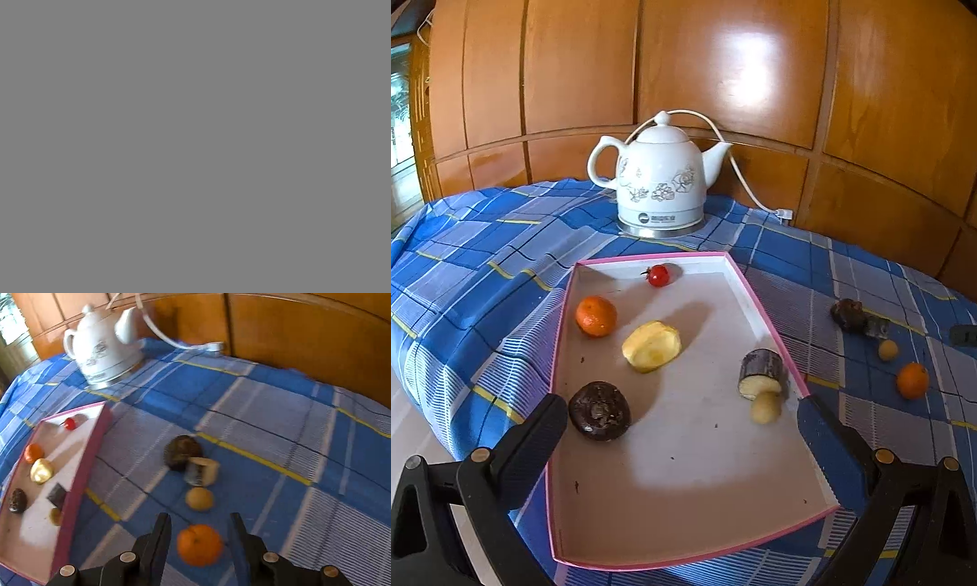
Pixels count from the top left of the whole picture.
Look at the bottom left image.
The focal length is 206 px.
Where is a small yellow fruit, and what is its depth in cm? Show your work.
Pixel: (199, 498)
Edges: (185, 499), (213, 499)
Size in pixels = 213 - 185 = 28 px
True size ≈ 3.0 cm
Depth = focal length × true size / size in pixels = 206 × 3.0 / 28 = 22.1 cm
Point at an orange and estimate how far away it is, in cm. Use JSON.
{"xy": [200, 545], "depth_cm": 16.9}
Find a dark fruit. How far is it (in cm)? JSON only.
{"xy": [182, 452], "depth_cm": 24.2}
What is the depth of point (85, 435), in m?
0.318
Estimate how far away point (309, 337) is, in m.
0.282
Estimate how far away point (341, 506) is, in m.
0.194
